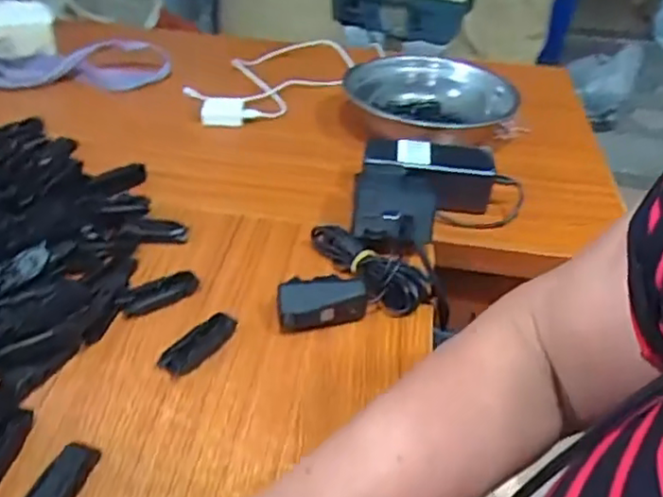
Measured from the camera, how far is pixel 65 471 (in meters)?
0.376

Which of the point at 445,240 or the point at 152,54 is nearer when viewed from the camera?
the point at 445,240

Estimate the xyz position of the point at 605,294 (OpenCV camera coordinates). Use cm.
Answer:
(11.7, 2.0, 28.0)

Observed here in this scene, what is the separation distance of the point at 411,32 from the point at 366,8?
9.9 cm

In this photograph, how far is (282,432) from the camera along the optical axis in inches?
16.71

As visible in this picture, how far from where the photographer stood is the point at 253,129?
0.765m

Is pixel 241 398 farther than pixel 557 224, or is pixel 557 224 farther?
pixel 557 224

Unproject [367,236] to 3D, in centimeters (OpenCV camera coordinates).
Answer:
(3.1, -1.0, 55.2)

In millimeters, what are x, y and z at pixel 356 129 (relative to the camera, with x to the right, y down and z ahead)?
(30, -145, 779)

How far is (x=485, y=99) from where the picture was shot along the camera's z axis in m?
0.809

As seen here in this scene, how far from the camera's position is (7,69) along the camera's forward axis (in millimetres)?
827

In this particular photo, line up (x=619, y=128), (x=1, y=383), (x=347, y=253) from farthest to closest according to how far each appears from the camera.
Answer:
1. (x=619, y=128)
2. (x=347, y=253)
3. (x=1, y=383)

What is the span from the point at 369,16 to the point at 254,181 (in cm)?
62.4

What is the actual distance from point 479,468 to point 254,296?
0.253 m

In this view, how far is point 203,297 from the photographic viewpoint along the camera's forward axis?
1.689ft

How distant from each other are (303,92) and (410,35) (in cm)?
41.1

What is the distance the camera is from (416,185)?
565 millimetres

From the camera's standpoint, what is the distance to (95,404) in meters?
0.428

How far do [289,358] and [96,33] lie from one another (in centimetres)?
76.7

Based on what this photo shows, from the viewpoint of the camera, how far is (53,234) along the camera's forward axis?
528mm

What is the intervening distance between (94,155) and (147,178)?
83 mm

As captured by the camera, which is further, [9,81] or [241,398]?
[9,81]

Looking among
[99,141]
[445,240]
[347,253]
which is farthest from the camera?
[99,141]
